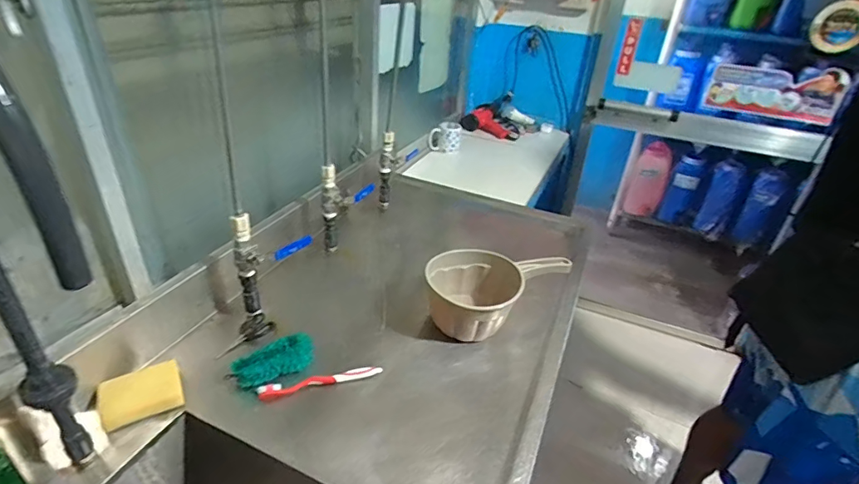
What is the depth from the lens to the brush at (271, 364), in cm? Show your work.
Edges: (228, 377), (314, 345)
Real span parallel to the image plane ~ 14.5 cm
Span in pixels = sqrt((314 - 228)**2 + (377 - 345)**2) = 92 px
Focal length ~ 460 px
Distance from the camera = focal length * real span / span in pixels = 460 * 14.5 / 92 = 72.5 cm
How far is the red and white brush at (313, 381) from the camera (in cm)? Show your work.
Edges: (257, 394), (381, 367)
Real span parallel to the image plane ~ 19.8 cm
Span in pixels = sqrt((381 - 257)**2 + (394 - 367)**2) = 127 px
Distance from the camera = focal length * real span / span in pixels = 460 * 19.8 / 127 = 71.7 cm
